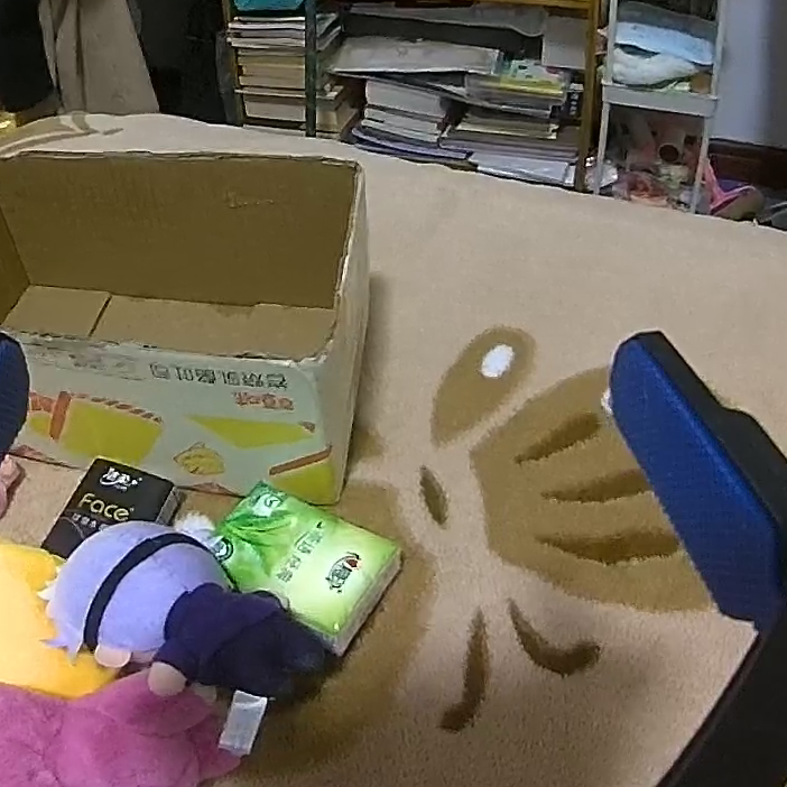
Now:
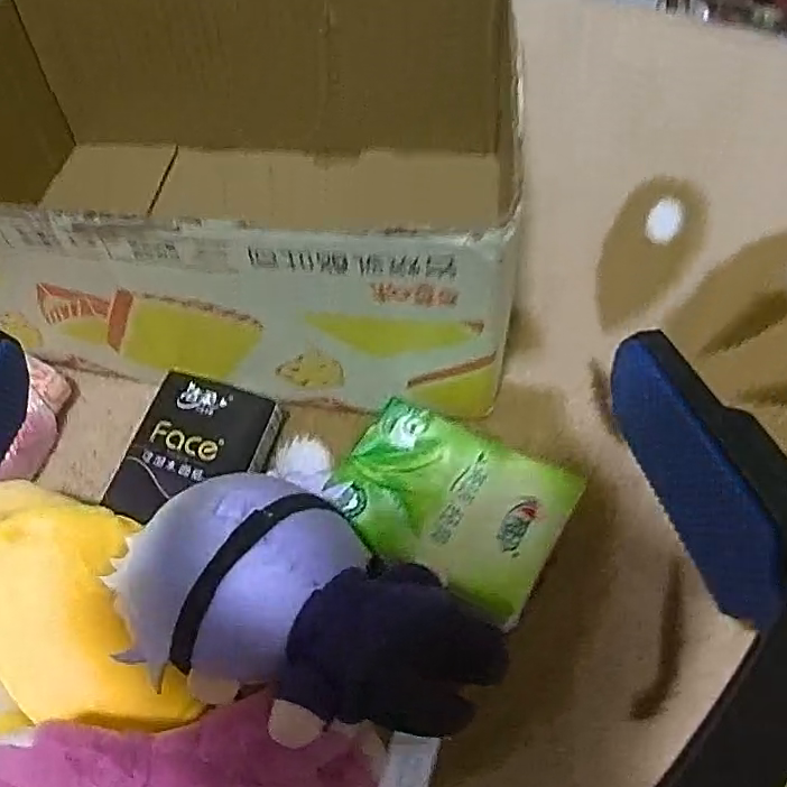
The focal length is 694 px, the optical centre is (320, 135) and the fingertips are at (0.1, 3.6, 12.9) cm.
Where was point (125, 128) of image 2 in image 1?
[69, 275]
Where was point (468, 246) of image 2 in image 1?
[292, 367]
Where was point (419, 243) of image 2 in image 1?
[261, 364]
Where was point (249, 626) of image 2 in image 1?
[138, 611]
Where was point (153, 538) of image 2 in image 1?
[74, 559]
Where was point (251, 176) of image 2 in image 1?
[169, 319]
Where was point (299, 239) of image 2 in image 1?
[183, 358]
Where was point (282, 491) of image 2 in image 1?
[168, 531]
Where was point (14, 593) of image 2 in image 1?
out of view
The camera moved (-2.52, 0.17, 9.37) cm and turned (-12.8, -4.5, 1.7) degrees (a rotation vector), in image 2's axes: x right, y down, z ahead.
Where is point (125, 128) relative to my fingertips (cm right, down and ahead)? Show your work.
In image 1: (69, 275)
Lens distortion: too large to triangulate
Estimated depth ≈ 37.1 cm
Right of the camera ≈ -10.8 cm
Down from the camera ≈ -0.4 cm
From the fingertips = (right, down, depth) − fingertips = (-10.8, -0.4, 37.1) − (0.1, 3.6, 12.9) = (-10.9, -4.0, 24.2) cm
Between the fingers? no
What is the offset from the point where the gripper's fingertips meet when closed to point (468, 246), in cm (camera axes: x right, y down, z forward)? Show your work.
In image 1: (292, 367)
Lens distortion: small
With the camera's turn undone = (292, 367) rotated by (12.8, 4.5, -1.7) degrees = (351, 204)
Shift in x = 351 − 468 = -117 px
Pixels from centre = 351 − 320 = 31 px
Depth = (focal length × move right − pixels from centre × move ahead) ÷ shift = (694 × (-2.52) − 31 × 9.37) ÷ (-117) = (-1748.88 − 290.47) ÷ (-117) = -2039.35 ÷ (-117) = 17.4 cm
Right of the camera = (x − centre x) × depth ÷ focal length = (468 − 320) × 17.4 ÷ 694 = 3.7 cm
Down from the camera = (y − centre y) × depth ÷ focal length = (246 − 135) × 17.4 ÷ 694 = 2.8 cm
From the fingertips = (right, down, depth) − fingertips = (3.7, 2.8, 17.4) − (0.1, 3.6, 12.9) = (3.6, -0.8, 4.5) cm
Between the fingers? no
